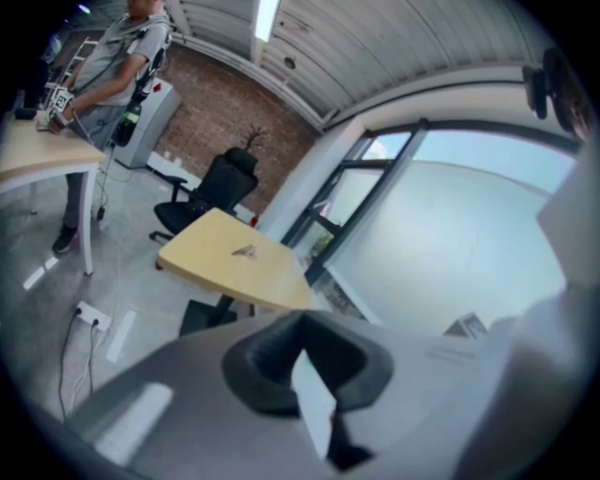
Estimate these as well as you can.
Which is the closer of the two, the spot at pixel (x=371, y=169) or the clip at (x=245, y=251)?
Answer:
The clip at (x=245, y=251)
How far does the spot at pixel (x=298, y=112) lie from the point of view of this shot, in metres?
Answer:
2.296m
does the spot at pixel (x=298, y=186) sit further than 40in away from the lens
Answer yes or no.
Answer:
Yes
